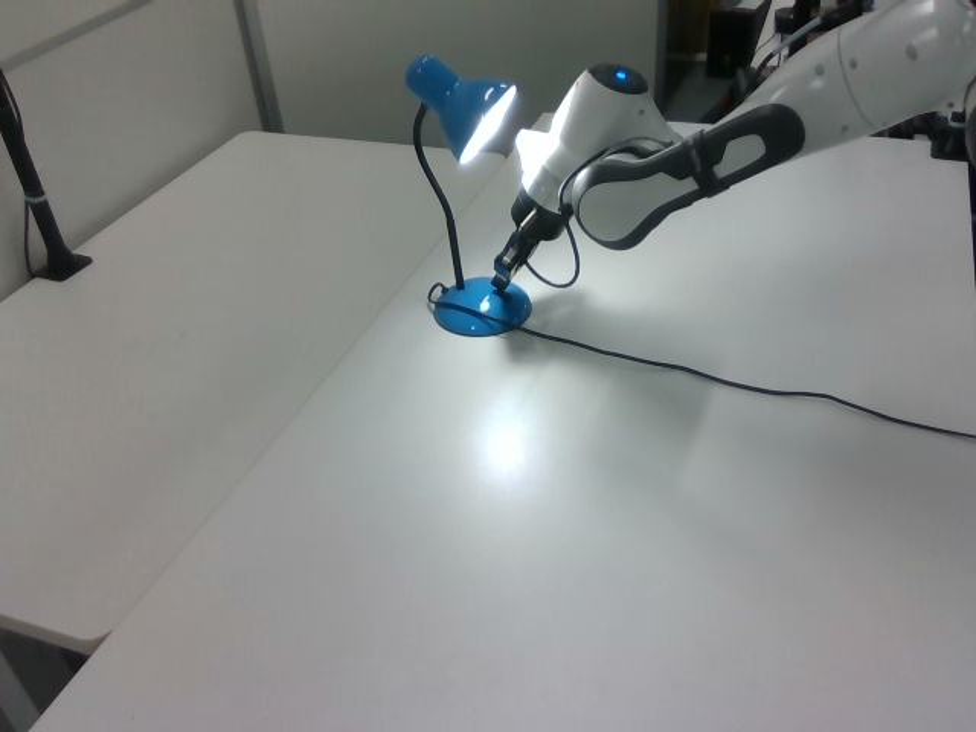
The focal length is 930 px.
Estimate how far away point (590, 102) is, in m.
1.040
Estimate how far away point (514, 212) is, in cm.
119.0
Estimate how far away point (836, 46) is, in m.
0.891
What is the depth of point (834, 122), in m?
0.901
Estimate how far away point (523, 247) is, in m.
1.201
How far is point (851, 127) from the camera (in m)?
0.905
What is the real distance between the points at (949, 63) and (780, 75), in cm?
15.1
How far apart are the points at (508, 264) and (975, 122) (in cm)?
55.9
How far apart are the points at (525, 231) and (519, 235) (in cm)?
1.2
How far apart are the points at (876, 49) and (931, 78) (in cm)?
5.5
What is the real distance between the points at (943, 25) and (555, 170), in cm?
43.4
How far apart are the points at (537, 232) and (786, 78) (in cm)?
37.4
